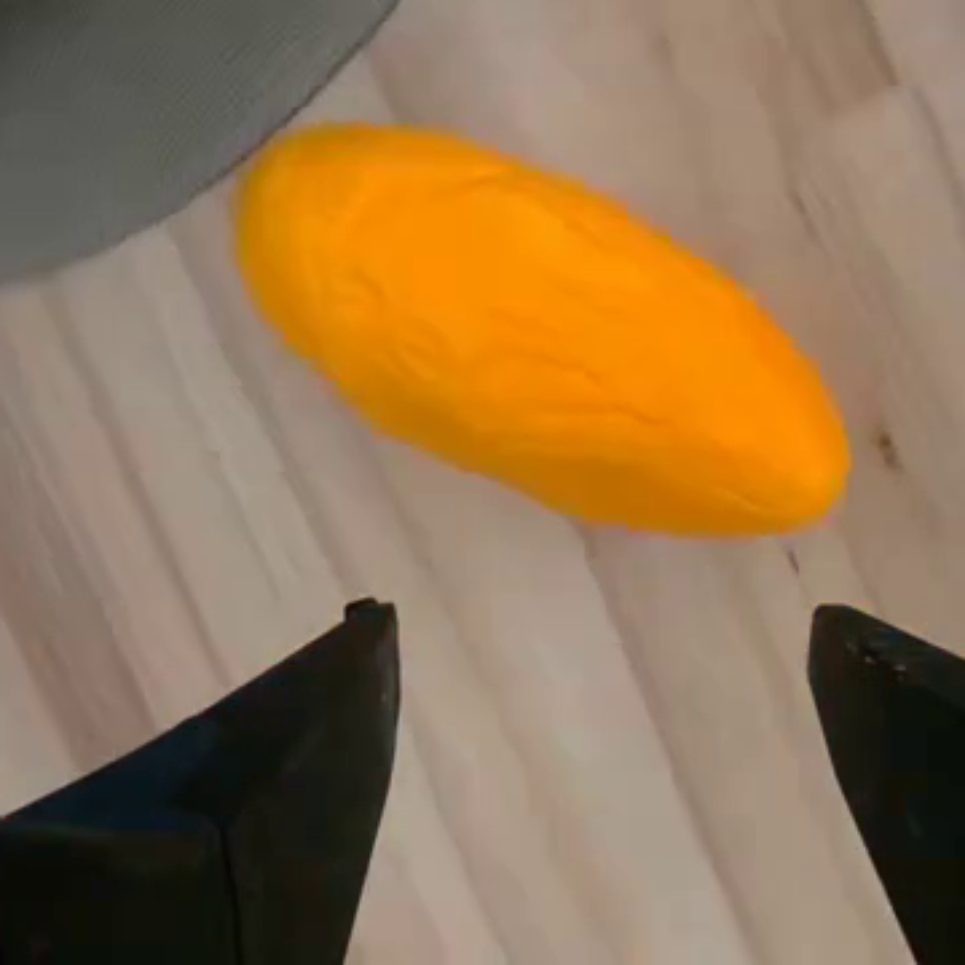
Q: I need the length of the yellow-orange fruit at (542, 339). No need to be exact.
A: ~0.11 meters
Q: For a two-finger grasp, how wide is the yellow-orange fruit at (542, 339)? No need to be exact.
A: ~0.05 meters
